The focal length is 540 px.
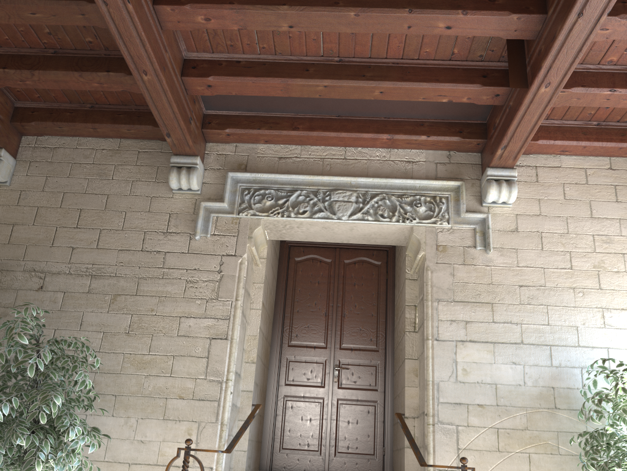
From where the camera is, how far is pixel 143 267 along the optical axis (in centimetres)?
386

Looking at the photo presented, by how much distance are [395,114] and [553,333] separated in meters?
1.88

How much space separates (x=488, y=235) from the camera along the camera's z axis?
3.81 metres

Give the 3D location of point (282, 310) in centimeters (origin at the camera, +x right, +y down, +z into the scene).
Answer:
(-28, 45, 492)

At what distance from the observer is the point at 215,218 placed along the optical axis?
397cm

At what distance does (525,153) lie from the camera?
4.05 m

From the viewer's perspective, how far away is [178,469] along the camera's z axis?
3380mm

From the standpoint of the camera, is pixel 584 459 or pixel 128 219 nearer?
pixel 584 459

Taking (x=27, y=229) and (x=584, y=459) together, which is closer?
(x=584, y=459)

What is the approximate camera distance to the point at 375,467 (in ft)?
14.6

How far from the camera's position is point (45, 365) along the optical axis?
10.6 feet

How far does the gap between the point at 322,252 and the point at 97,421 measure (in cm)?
247

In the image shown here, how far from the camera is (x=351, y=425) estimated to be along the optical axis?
180 inches

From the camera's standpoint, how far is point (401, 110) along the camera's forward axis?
3916 millimetres

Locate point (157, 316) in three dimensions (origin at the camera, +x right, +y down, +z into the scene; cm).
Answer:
(-107, 38, 373)

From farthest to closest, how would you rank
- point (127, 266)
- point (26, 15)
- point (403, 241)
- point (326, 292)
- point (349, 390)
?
point (326, 292)
point (349, 390)
point (403, 241)
point (127, 266)
point (26, 15)

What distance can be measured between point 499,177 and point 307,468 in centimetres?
275

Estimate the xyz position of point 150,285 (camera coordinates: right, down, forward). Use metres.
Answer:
(-1.15, 0.17, 3.81)

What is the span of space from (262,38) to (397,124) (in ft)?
3.89

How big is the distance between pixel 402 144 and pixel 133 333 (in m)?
2.35

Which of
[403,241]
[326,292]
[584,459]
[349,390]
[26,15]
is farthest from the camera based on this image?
[326,292]

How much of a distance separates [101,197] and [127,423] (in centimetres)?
167

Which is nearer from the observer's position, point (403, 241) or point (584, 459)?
point (584, 459)
